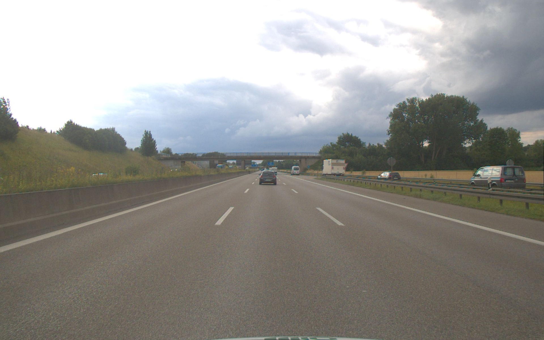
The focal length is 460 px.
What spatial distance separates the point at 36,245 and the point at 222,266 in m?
4.43

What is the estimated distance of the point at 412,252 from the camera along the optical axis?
28.9ft

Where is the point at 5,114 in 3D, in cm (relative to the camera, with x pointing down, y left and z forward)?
(-794, 4298, 7264)

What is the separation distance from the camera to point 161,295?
5667 millimetres

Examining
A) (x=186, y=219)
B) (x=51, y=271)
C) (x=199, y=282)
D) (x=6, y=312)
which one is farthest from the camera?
(x=186, y=219)

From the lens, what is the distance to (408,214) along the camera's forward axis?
16.3 m

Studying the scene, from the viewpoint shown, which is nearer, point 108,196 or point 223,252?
point 223,252

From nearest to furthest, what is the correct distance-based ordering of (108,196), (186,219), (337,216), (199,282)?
1. (199,282)
2. (186,219)
3. (337,216)
4. (108,196)

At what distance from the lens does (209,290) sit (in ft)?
19.3

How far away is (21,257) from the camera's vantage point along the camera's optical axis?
316 inches

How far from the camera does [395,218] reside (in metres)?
15.1

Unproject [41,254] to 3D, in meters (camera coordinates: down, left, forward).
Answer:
(1.51, 4.26, 8.29)

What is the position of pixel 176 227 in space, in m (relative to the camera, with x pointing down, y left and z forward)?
(1.54, 2.66, 12.24)

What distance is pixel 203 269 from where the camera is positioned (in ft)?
23.3

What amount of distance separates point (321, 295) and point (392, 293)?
904 millimetres

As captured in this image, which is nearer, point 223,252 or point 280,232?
point 223,252

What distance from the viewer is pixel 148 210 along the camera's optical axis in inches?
684

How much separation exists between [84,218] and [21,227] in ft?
11.8

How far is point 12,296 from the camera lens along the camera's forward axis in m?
5.55

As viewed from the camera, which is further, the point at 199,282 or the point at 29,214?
the point at 29,214

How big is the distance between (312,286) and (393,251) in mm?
3270

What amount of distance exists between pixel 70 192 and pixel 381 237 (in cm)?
895

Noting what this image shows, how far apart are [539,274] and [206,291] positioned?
5101mm
